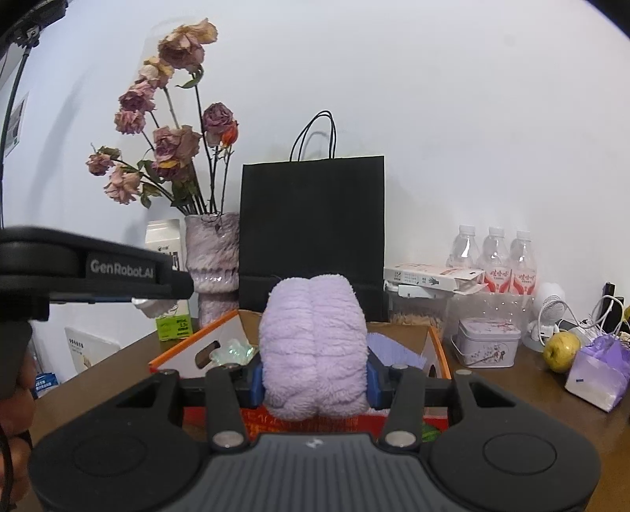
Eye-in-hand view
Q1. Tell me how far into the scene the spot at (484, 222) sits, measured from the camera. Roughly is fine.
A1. It's about 49 cm away.

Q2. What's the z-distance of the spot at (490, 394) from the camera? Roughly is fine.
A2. 7 cm, roughly.

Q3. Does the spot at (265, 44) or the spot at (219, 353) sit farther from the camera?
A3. The spot at (265, 44) is farther.

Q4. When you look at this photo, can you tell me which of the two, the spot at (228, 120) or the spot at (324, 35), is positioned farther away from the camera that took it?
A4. I'd go with the spot at (324, 35).

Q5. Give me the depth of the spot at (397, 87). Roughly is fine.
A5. The camera is 47 cm from the spot at (397, 87).

